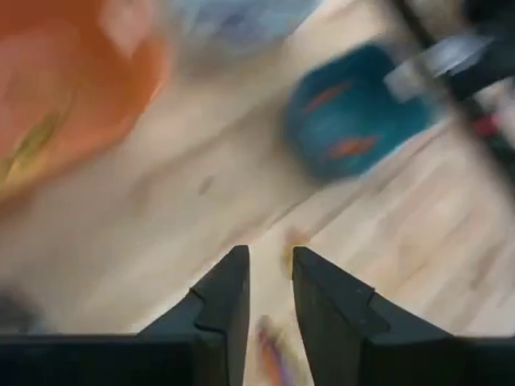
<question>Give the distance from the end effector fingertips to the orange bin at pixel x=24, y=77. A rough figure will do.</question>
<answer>The gap is 38cm.</answer>
